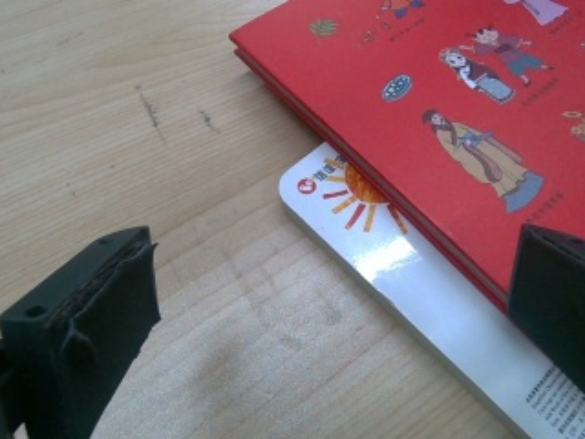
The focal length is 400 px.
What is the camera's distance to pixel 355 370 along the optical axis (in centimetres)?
12.5

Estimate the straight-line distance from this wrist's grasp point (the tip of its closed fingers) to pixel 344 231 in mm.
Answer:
25

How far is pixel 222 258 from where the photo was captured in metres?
0.144

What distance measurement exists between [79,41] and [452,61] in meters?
0.185

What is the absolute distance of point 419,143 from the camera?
138 mm

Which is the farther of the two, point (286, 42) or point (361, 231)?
point (286, 42)

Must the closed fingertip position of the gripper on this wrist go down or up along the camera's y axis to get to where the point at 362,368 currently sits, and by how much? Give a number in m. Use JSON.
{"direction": "down", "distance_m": 0.039}

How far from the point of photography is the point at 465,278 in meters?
0.126

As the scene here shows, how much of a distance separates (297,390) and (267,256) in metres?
0.046

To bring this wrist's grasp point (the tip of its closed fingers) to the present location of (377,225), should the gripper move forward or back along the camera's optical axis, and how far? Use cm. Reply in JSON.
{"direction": "forward", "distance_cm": 2.3}

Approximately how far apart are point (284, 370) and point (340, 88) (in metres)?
0.103

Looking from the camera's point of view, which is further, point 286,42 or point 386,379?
point 286,42

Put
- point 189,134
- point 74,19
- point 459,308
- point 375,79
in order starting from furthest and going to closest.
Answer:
1. point 74,19
2. point 189,134
3. point 375,79
4. point 459,308

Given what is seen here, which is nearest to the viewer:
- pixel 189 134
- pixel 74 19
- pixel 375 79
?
pixel 375 79

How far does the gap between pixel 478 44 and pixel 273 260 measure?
0.117 meters

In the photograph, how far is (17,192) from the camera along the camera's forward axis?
0.532 feet

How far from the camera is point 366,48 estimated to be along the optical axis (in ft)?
0.525

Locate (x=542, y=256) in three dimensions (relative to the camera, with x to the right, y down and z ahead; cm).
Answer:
(5.2, 0.8, 8.2)

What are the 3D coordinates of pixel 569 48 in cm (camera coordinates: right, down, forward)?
(10.7, -6.6, 15.3)

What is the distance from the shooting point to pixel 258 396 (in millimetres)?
122

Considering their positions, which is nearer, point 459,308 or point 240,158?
point 459,308

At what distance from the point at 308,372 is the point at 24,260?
0.113 meters

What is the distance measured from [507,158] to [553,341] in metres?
0.070

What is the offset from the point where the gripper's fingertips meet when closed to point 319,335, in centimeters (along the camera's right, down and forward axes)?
(0.0, 3.1, 1.7)

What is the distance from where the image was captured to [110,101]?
0.184 m

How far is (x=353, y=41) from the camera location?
16.2cm

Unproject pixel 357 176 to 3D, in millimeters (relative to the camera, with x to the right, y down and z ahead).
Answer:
(24, -16, 145)
